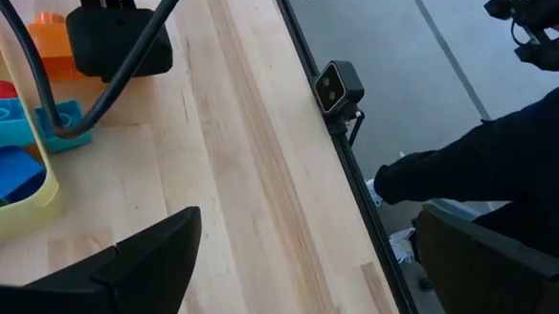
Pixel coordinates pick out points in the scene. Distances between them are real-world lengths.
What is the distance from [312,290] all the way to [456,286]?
210mm

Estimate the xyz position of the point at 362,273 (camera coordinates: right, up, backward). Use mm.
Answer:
(79, -112, -295)

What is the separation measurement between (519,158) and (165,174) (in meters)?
0.639

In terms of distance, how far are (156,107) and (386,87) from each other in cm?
155.1

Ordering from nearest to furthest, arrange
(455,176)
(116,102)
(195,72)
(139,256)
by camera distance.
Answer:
1. (139,256)
2. (116,102)
3. (195,72)
4. (455,176)

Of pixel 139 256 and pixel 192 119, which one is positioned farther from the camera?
pixel 192 119

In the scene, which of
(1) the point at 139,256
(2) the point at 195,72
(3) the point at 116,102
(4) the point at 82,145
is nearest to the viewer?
(1) the point at 139,256

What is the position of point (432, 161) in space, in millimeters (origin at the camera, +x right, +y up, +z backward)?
(382, -11, -774)

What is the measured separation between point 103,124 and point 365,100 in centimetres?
143.6

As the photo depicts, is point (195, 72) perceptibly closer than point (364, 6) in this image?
Yes

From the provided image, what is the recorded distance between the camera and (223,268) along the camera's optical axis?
25.9 cm

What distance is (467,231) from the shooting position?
81 millimetres

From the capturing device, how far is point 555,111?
0.535m

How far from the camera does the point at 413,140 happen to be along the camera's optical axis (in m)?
1.547

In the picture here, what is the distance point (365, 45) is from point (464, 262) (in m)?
1.850

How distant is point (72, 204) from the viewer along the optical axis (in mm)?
244

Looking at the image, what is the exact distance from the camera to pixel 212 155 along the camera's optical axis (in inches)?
11.83

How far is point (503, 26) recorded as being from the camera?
235.0cm

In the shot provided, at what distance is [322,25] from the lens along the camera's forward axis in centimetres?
171.1

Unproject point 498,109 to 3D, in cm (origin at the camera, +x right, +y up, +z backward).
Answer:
(132.9, 28.8, -188.1)

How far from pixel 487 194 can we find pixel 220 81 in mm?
642

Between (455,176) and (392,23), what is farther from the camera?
(392,23)

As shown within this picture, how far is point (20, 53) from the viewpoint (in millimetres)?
284
